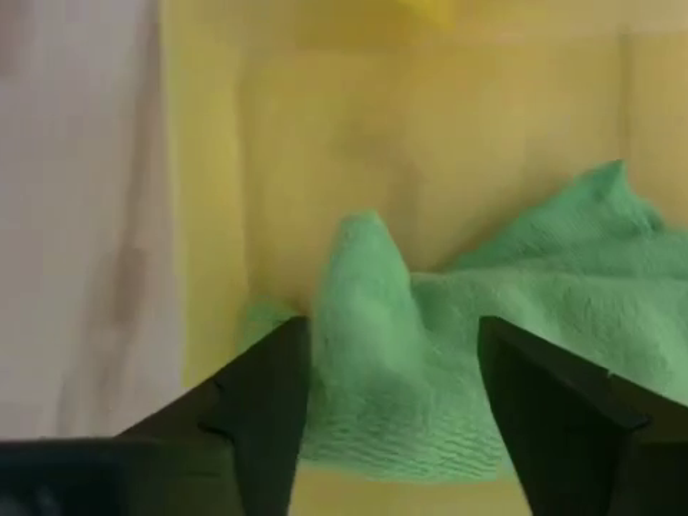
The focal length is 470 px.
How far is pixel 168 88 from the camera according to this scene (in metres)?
0.201

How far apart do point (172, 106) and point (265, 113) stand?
0.039 meters

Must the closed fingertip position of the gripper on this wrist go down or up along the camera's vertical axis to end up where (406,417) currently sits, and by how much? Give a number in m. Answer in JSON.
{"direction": "down", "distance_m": 0.022}

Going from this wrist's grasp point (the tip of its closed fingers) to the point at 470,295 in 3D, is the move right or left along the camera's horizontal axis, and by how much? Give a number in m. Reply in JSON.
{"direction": "right", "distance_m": 0.028}

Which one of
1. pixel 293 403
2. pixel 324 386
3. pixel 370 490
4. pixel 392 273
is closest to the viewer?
pixel 293 403

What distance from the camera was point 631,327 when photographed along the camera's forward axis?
151 millimetres

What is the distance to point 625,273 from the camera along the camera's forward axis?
0.547ft

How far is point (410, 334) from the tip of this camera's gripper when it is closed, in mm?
36

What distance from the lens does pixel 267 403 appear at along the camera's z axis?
0.225ft

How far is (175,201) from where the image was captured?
7.65 inches

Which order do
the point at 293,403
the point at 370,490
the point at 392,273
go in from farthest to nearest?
the point at 370,490
the point at 392,273
the point at 293,403

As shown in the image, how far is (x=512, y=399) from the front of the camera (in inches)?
3.48

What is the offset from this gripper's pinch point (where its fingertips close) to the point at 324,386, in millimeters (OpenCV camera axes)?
(-20, 14, 9)

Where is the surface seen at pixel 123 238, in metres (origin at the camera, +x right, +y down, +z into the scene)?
(-0.089, -0.008, 0.192)

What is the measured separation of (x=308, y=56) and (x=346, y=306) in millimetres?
128

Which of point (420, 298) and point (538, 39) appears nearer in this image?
point (420, 298)

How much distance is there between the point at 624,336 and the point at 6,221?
235 mm

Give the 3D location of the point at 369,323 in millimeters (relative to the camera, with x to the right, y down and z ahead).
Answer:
(7, 18, 129)

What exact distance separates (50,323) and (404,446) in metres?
0.149

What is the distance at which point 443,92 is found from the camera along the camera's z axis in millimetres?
205

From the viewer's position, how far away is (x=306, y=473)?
0.182 metres

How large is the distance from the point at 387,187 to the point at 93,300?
12.7cm

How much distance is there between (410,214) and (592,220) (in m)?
0.072

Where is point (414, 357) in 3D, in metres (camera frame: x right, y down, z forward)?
(0.021, 0.029, 0.137)

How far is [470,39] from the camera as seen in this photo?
208 mm

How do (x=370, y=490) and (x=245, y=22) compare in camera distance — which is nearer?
(x=370, y=490)
